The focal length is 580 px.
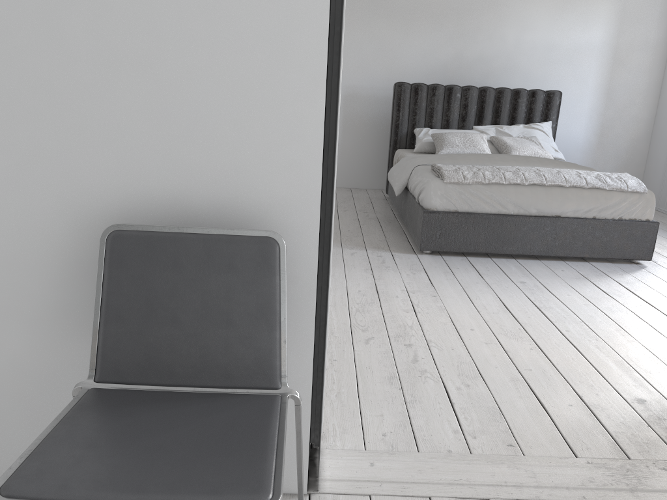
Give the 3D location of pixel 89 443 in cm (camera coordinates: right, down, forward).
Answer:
(-46, 37, 109)

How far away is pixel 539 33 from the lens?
19.8 ft

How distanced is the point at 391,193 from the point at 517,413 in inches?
146

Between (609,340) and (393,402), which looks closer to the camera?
(393,402)

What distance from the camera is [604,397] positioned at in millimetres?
2260

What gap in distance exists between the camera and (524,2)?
234 inches

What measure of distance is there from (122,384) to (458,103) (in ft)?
16.6

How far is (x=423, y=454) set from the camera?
1845mm

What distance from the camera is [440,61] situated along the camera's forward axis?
6095mm

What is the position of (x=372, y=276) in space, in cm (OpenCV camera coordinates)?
(24, 17, 353)

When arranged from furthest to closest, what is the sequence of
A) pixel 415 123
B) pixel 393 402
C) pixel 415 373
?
pixel 415 123 > pixel 415 373 > pixel 393 402

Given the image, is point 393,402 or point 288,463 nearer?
point 288,463

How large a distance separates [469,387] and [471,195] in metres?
1.91

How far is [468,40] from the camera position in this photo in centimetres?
604

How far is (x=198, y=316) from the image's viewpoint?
4.32 feet

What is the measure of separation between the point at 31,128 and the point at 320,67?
690mm

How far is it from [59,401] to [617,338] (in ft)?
8.12

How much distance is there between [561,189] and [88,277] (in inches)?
131

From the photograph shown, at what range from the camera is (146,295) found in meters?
1.31

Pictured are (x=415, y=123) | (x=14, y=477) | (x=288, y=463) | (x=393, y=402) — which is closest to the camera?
(x=14, y=477)

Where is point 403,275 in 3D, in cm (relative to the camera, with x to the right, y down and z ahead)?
(43, 17, 359)

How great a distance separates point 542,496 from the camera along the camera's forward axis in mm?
1684
